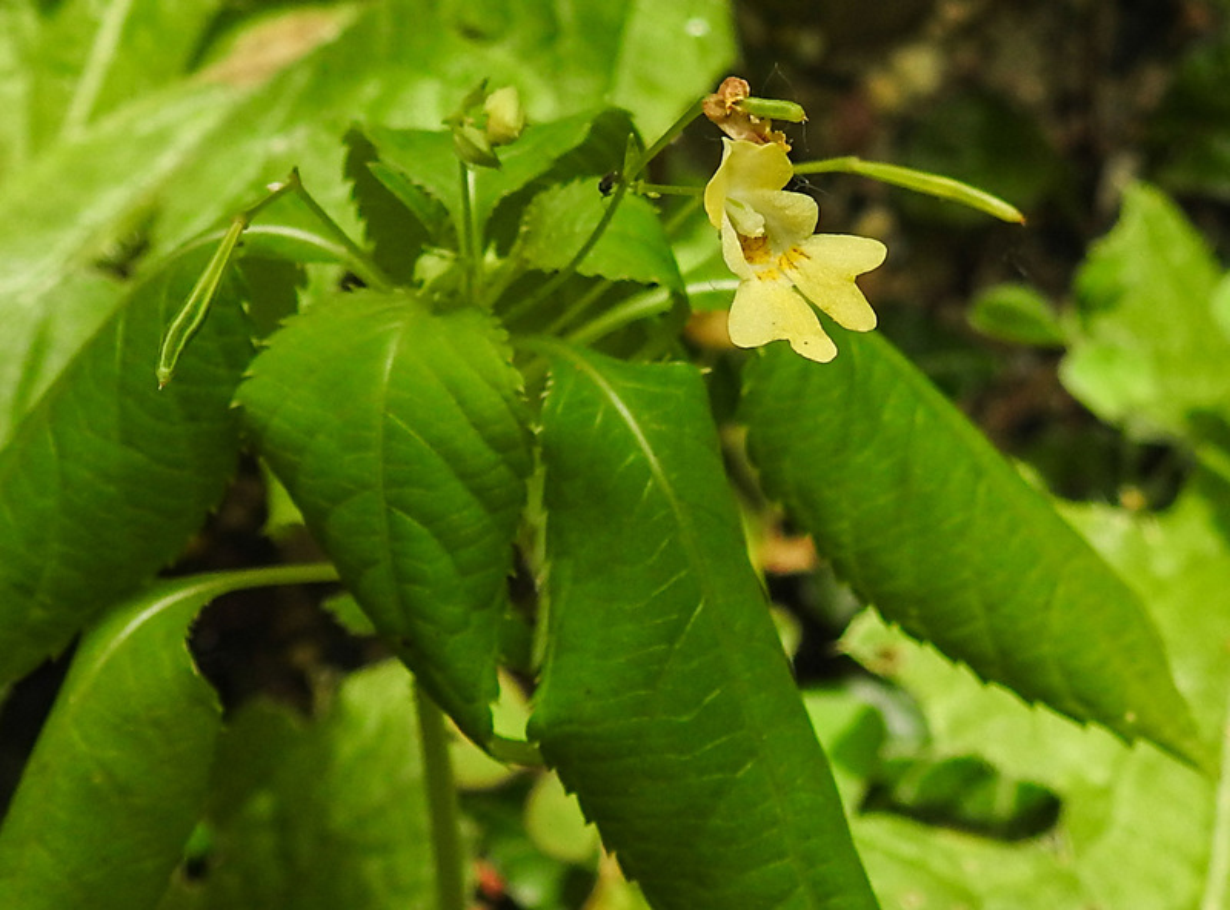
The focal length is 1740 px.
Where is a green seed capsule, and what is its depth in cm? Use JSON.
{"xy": [772, 109], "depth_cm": 11.1}
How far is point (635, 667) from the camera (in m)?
0.119
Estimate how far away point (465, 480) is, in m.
0.118
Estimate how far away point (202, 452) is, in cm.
12.8
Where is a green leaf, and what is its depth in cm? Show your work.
Position in the image: (955, 537)
Endpoints: (757, 362), (1204, 763)
Size in pixels = √((1204 - 757)² + (763 - 362)²) = 601 px
True size ≈ 4.7 cm
Distance = focal length · true size / size in pixels = 1740 · 4.7 / 601 = 13.6 cm
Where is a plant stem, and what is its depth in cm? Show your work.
Position in the image: (609, 209)
Endpoints: (506, 320), (697, 99)
Size in pixels = √((697 - 506)² + (320 - 99)²) = 292 px
True size ≈ 2.0 cm
Distance = focal length · true size / size in pixels = 1740 · 2.0 / 292 = 11.9 cm
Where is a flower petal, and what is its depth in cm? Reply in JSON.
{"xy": [777, 320], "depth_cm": 11.6}
